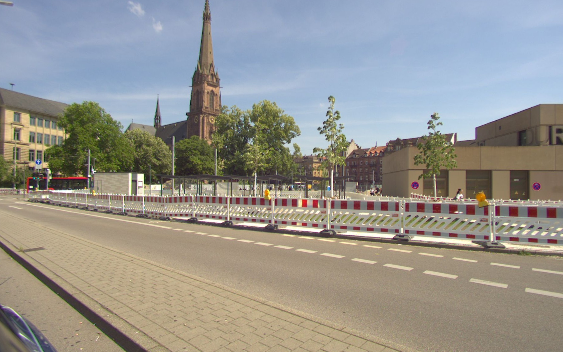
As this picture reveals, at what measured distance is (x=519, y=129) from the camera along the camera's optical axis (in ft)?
81.8

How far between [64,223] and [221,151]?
190 ft

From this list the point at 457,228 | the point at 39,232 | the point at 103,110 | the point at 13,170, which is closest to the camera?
the point at 39,232

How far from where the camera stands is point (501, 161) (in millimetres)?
22674

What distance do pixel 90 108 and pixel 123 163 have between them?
14.0 metres

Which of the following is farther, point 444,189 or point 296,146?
point 296,146

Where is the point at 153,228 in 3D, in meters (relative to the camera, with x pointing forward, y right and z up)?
(11.44, -4.74, -1.87)

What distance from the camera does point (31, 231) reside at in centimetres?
935

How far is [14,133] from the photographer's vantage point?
72.2 meters

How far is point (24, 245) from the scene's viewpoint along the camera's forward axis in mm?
7099

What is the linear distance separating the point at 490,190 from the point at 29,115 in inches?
3737

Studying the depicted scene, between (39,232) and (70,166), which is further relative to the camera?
(70,166)

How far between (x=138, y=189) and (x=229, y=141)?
3927cm

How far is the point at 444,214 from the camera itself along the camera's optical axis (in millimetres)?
8482

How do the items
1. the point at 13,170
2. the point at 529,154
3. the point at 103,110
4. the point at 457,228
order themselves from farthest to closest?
the point at 103,110 → the point at 13,170 → the point at 529,154 → the point at 457,228

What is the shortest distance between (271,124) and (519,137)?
1846 inches

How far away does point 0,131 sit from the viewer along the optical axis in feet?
233

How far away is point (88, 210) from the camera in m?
20.9

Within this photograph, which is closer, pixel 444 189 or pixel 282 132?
pixel 444 189

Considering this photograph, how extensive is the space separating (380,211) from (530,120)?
21.9 m

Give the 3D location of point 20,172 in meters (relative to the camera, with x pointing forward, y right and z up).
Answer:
(63.40, -53.86, 0.60)

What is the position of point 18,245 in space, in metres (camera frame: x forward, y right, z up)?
(7.05, -6.02, -1.55)

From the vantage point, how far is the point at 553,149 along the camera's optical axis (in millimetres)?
22446
